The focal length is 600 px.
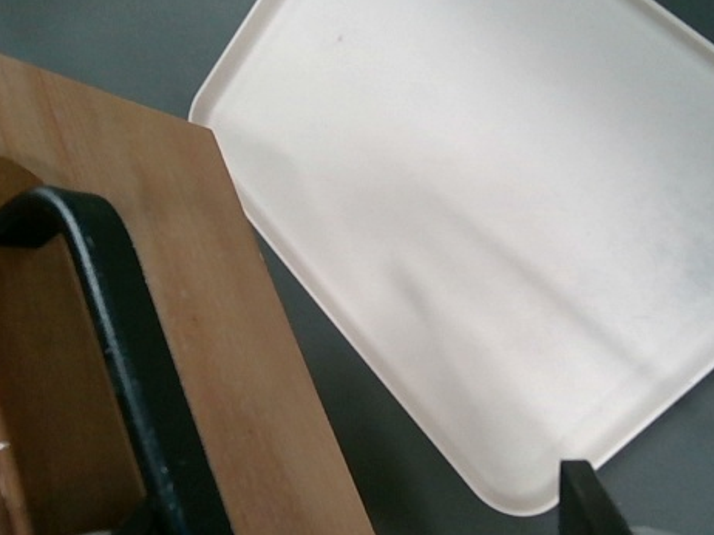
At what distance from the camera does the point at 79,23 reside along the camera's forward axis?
0.557 metres

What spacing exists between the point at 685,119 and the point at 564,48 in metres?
0.081

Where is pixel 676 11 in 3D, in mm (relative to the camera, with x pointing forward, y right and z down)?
(308, 174, -140)

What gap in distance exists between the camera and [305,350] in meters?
0.432

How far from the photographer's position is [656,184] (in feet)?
1.026

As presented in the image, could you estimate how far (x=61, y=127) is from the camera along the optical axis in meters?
0.208

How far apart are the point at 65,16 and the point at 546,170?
471 mm

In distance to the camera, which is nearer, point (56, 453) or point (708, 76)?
point (56, 453)

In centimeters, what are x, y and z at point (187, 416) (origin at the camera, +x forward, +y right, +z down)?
(13.4, -3.7, 3.3)

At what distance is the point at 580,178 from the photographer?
0.333 metres

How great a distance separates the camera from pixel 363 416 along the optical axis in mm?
409

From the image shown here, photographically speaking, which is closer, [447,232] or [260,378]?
[260,378]

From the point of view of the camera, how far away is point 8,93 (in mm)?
199

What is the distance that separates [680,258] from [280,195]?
271 mm

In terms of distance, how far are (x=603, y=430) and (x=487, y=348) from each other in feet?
0.268

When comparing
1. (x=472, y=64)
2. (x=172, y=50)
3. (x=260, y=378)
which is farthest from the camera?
(x=172, y=50)

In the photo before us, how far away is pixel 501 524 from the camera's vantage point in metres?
0.360

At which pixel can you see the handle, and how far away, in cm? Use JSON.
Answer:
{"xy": [122, 361], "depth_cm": 13.1}
